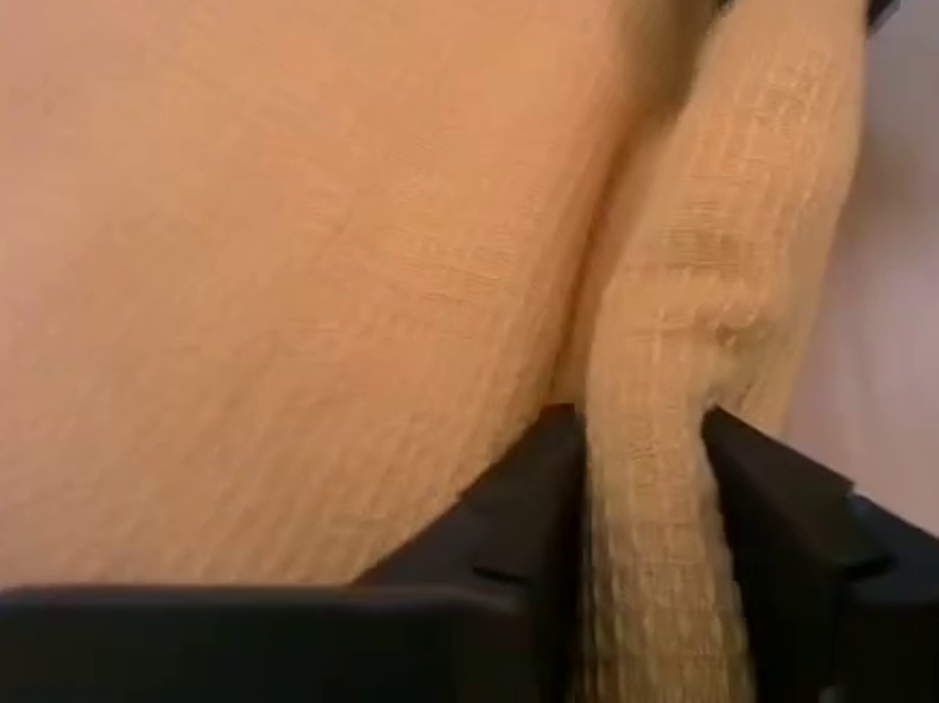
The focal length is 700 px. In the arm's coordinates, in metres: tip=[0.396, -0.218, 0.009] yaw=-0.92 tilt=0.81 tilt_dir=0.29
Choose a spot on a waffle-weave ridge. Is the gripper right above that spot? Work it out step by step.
Waffle-weave ridge: pixel (654, 511)
Going straight down, the gripper lands at: (627, 446)
Gap right in the image ≈ -0.004 m
Gap up in the image ≈ -0.012 m
Image right, in the arm's axes = (cos(yaw), sin(yaw)) = (cos(-0.92), sin(-0.92)) = (0.606, -0.796)
Image up, in the arm's axes = (-sin(yaw), cos(yaw)) = (0.796, 0.606)
Move = gap right × image right + gap up × image up = -0.004 × (0.606, -0.796) + (-0.012) × (0.796, 0.606) = (-0.012, -0.004) m
Goal = tip + move = (0.396, -0.218) + (-0.012, -0.004) = (0.384, -0.222) m
Distance to move = √((-0.012)² + (-0.004)²) = 0.013 m
Lined up (within 0.02 m)? 0.013 < 0.02, so yes
